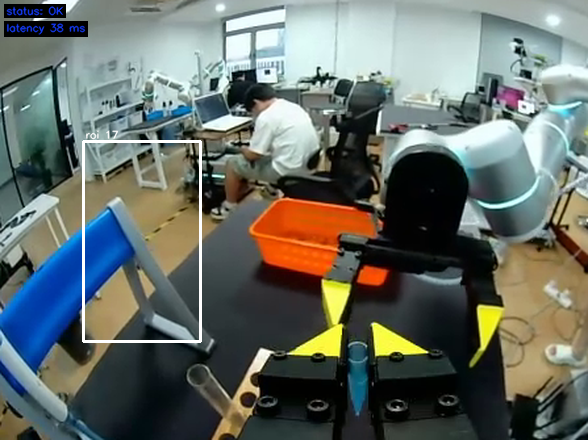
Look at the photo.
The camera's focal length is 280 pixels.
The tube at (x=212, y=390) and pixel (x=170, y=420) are 24.0 cm apart.
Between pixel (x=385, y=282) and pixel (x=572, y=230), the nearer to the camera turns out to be pixel (x=385, y=282).
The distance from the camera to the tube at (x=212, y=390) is 19.1 cm.
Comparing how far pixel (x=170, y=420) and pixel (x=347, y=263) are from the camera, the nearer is pixel (x=347, y=263).
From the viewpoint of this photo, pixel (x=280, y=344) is 43.2 cm away.
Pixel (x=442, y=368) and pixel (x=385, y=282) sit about 48.8 cm from each other.
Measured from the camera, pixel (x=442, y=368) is 6.8 cm away.
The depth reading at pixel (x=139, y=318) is 49.0 cm.
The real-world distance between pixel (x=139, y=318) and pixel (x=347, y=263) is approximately 49.5 cm.
